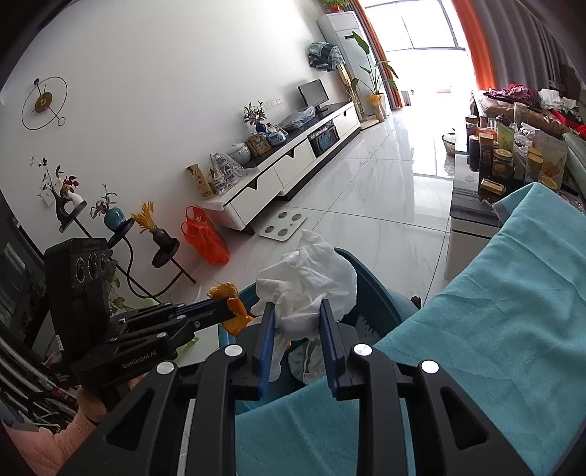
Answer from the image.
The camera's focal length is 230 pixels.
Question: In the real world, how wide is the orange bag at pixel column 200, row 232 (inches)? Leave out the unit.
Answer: 7

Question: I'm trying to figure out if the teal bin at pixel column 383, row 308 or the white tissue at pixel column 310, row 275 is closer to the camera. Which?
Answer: white tissue

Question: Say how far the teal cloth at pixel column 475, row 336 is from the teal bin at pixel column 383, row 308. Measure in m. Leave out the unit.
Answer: 0.12

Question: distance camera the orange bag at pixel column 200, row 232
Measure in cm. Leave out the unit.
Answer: 134

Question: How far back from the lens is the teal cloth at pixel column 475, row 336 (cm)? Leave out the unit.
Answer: 11

